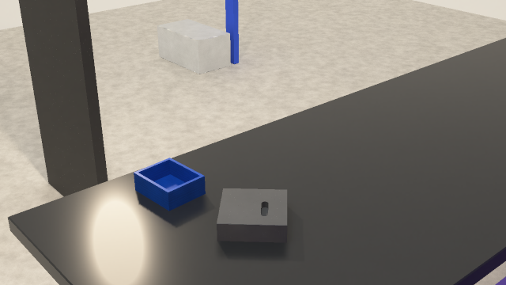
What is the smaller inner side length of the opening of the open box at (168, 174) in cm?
6.8
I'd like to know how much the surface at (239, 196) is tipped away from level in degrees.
0
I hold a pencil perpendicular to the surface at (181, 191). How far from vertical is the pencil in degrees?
89
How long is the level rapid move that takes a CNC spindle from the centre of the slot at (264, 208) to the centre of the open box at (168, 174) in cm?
19.3
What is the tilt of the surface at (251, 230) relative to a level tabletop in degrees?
90
